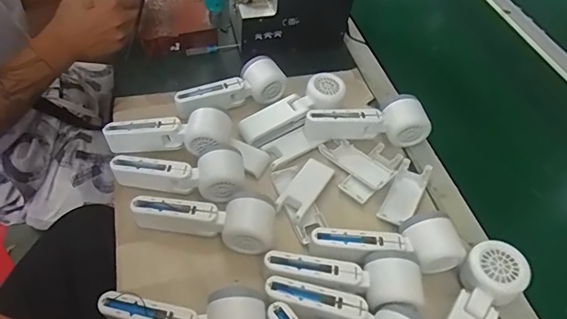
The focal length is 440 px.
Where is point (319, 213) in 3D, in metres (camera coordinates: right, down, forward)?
(0.044, 0.067, 0.565)

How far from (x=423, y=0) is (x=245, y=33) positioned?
1.351 metres

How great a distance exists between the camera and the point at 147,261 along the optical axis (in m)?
0.505

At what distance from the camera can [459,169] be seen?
1129 mm

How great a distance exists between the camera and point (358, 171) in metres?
0.614

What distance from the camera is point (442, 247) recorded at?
512 millimetres

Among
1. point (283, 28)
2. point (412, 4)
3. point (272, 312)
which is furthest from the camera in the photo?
point (412, 4)

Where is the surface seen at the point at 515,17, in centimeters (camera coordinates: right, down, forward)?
(45.1, -28.1, 89.6)

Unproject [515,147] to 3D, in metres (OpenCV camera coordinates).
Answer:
(0.530, -0.031, 1.073)

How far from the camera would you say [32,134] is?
2.363 ft

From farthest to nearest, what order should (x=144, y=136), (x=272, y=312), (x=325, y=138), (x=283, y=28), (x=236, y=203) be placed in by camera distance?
(x=283, y=28) → (x=325, y=138) → (x=144, y=136) → (x=236, y=203) → (x=272, y=312)

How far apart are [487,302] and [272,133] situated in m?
0.321

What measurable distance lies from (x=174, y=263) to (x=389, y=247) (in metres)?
0.244

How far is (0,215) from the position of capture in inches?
29.34

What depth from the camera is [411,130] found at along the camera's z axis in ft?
2.026

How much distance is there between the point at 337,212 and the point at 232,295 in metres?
0.200

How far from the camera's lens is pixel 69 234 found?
583 millimetres

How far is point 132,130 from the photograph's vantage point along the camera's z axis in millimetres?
563

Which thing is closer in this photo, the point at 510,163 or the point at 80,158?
the point at 80,158

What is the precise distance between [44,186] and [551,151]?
105.4 centimetres

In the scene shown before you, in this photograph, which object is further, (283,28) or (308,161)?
(283,28)

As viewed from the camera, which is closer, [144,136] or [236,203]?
[236,203]

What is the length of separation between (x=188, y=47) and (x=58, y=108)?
277mm
